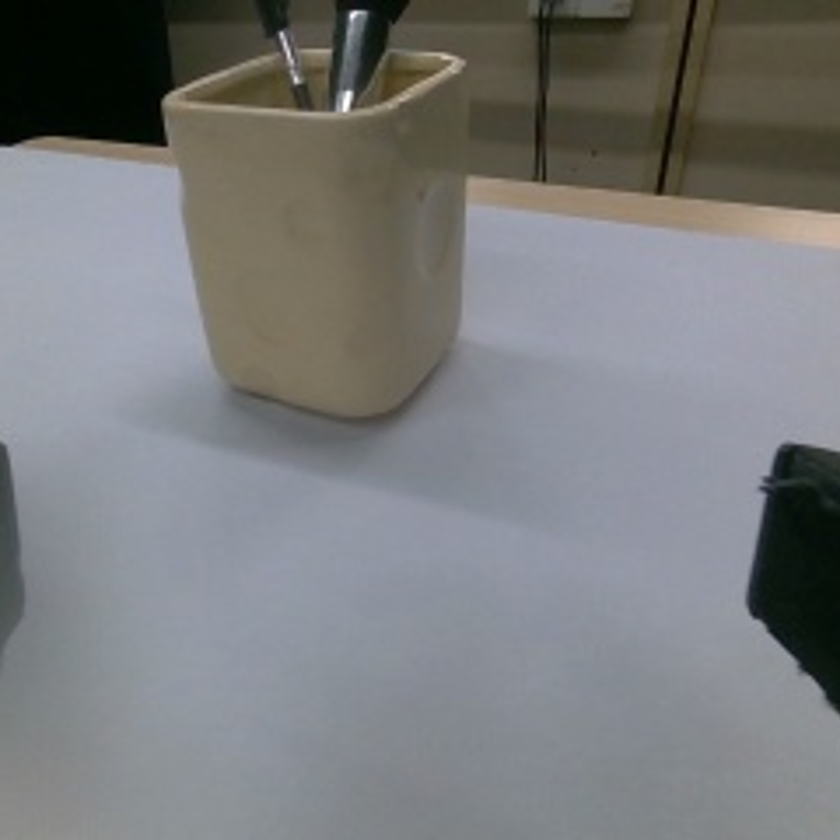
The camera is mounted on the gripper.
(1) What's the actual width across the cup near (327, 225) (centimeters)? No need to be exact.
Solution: 9
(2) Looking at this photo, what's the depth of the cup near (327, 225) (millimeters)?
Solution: 224
